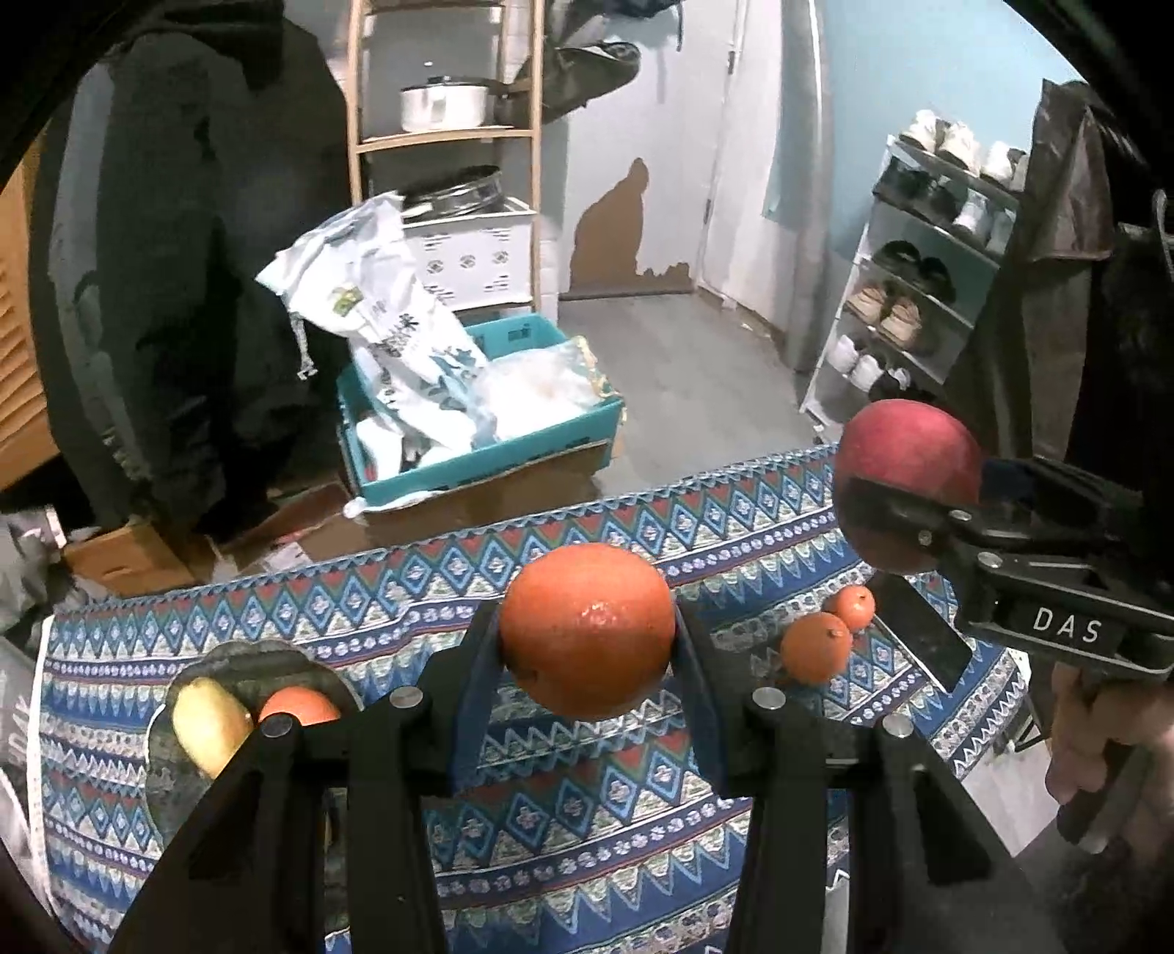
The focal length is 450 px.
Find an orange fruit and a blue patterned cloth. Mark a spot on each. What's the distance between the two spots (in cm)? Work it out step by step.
Orange fruit: pixel (588, 614), depth ≈ 9.8 cm
Blue patterned cloth: pixel (593, 836), depth ≈ 23.5 cm
Offset across the image ≈ 19.9 cm
Depth offset = 23.5 - 9.8 = 13.7 cm
Distance = sqrt(offset across the image^2 + depth offset^2) = sqrt(19.9^2 + 13.7^2) = 24.2 cm
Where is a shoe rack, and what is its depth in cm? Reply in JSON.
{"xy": [947, 316], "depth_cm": 74.3}
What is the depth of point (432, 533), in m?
0.550
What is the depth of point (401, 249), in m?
0.494
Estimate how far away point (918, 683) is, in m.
0.323
